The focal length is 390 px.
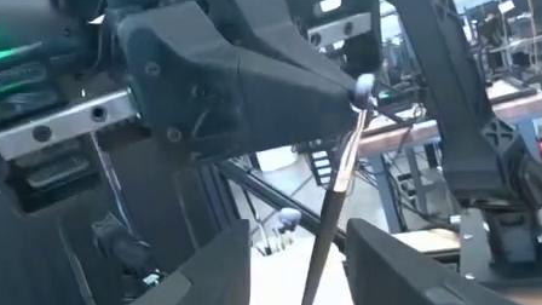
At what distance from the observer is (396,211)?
1686 mm

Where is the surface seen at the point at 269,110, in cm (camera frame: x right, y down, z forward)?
(-0.1, -1.4, 13.7)

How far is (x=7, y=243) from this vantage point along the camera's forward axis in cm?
215.8

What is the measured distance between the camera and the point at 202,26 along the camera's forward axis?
0.149m

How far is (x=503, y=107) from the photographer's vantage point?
1385 mm

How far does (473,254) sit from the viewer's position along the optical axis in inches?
19.53

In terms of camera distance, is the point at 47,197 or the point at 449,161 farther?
the point at 449,161

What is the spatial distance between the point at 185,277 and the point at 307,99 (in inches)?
2.97

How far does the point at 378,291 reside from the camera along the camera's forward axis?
0.267 ft

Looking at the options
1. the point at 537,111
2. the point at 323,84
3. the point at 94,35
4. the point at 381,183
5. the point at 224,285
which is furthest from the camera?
the point at 381,183

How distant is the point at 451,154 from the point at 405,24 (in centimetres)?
14.9

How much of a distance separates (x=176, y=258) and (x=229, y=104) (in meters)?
2.974

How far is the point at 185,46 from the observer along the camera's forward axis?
0.465ft

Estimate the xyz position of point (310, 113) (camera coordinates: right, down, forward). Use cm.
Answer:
(1.3, -1.3, 12.9)

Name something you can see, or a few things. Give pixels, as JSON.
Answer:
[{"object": "makeup brush", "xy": [329, 217]}]

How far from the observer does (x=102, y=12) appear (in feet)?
0.695

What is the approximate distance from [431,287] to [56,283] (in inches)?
104.65

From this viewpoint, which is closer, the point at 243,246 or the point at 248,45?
the point at 243,246
